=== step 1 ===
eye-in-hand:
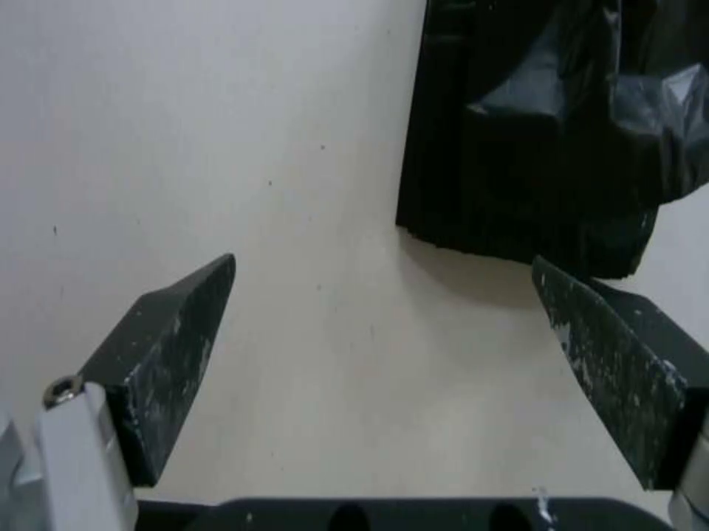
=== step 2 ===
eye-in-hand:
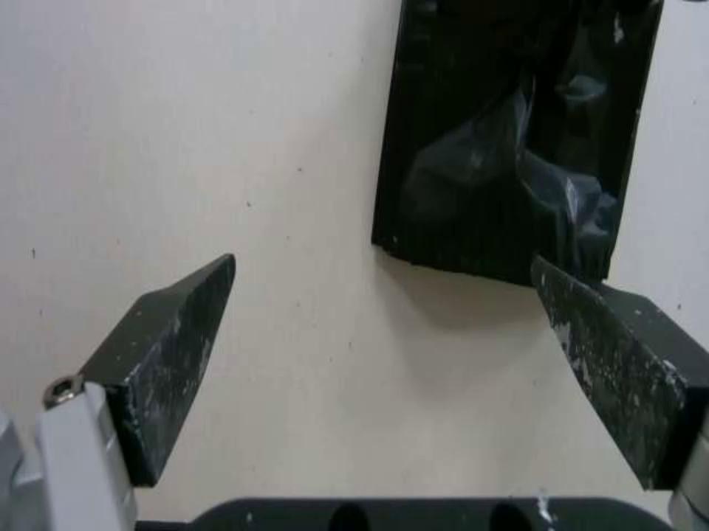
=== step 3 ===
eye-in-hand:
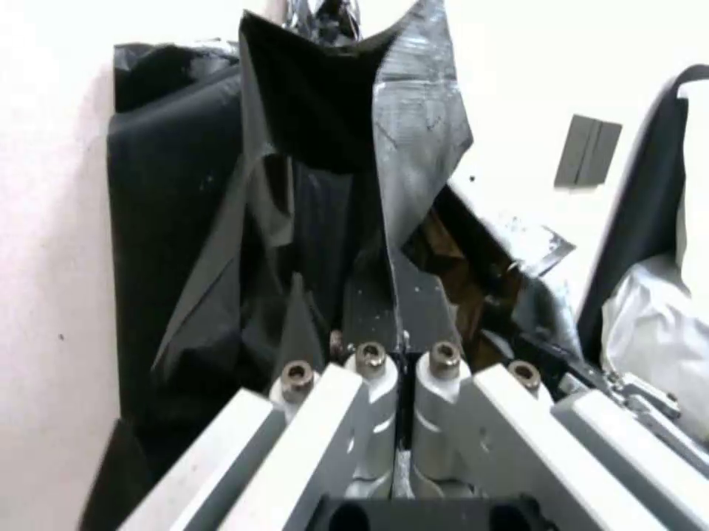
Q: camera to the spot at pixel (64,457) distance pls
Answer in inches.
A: The camera is 11.7 inches from the spot at pixel (64,457).
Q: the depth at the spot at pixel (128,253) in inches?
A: The camera is 9.2 inches from the spot at pixel (128,253).
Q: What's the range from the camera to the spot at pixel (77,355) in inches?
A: Close to 10.8 inches.
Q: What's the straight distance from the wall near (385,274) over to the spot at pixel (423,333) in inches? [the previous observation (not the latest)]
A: My estimate is 3.4 inches.
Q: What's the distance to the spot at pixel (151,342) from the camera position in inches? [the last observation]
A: It's about 10.4 inches away.
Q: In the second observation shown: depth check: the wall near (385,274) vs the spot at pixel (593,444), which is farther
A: That would be the spot at pixel (593,444).
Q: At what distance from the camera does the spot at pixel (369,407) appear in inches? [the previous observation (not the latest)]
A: It's roughly 20.7 inches from the lens.
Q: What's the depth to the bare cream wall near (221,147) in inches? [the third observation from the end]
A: 16.7 inches.
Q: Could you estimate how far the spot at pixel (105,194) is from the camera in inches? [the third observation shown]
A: Depth: 9.6 inches.
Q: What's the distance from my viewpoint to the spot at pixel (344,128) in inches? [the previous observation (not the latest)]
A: 17.2 inches or so.
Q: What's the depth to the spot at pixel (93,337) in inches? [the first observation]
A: Its depth is about 18.4 inches.
